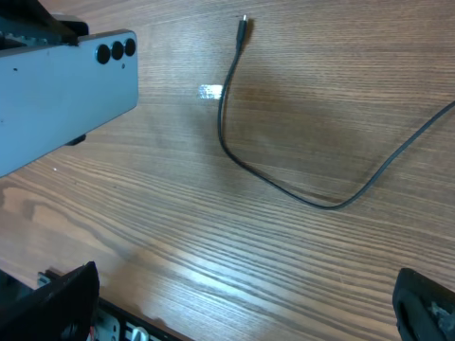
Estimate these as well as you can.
(1) the phone less than 30 cm from the end effector fingertips
Solution: Yes
